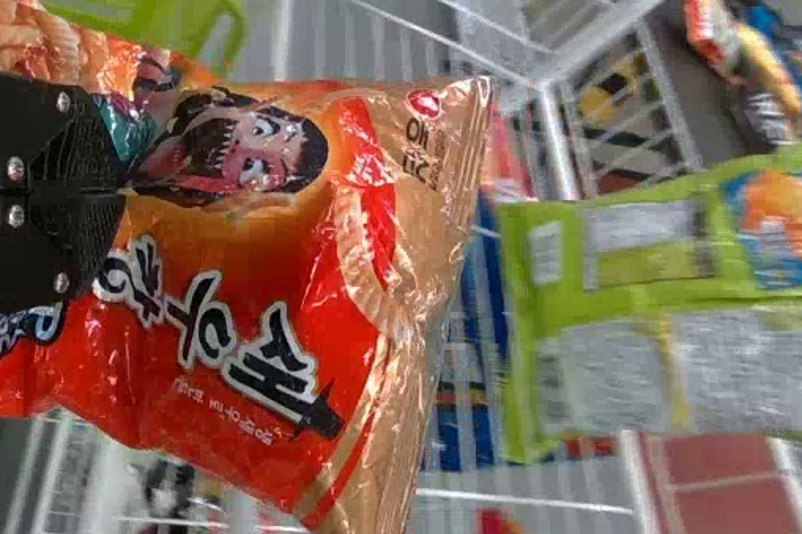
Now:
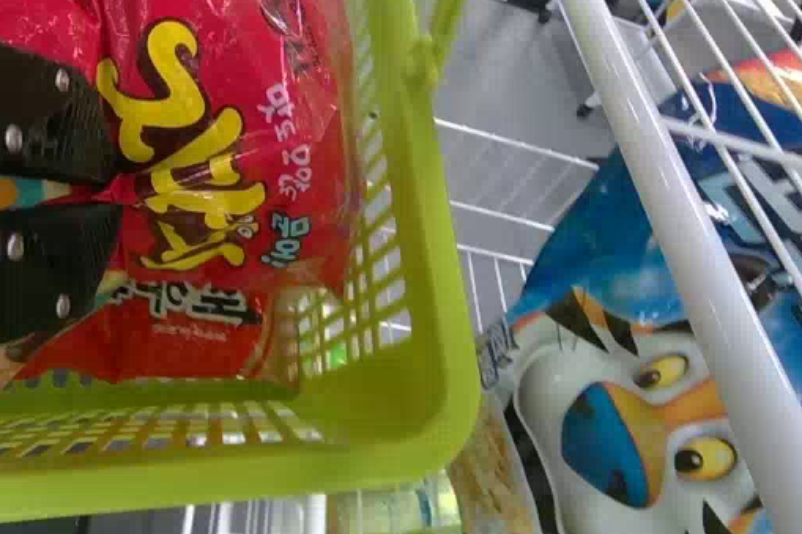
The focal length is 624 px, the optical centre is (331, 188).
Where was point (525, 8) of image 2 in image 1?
out of view
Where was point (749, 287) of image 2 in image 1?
hidden
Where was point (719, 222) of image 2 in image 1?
hidden
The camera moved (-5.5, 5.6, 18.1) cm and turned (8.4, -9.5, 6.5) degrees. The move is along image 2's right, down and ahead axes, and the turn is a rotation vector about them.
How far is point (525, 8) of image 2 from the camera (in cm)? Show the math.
Same point in image 1: out of view, so can't triangulate
Depth: about 231.3 cm
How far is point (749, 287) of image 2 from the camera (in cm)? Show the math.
Same point in image 1: hidden, so can't triangulate
Depth: about 26.6 cm
